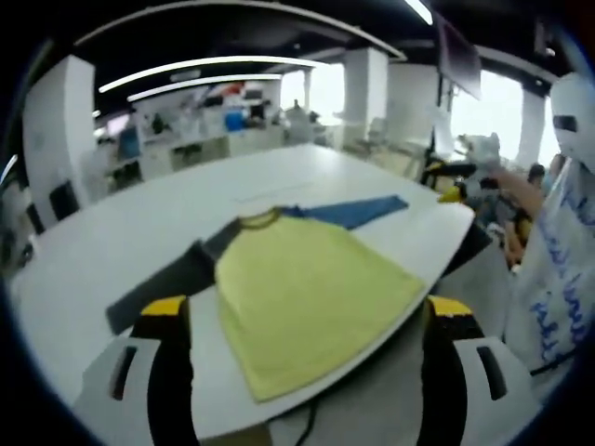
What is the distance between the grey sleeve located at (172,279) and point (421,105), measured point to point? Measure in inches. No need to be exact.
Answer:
About 209 in.
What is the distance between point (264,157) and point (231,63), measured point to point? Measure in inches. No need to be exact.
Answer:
About 213 in.
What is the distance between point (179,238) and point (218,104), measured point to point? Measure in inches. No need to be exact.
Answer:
About 225 in.
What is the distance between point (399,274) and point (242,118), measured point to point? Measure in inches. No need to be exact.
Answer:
About 103 in.
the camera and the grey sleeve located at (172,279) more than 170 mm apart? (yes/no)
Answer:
yes
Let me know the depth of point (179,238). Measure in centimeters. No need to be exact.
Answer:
Estimated at 47 cm.
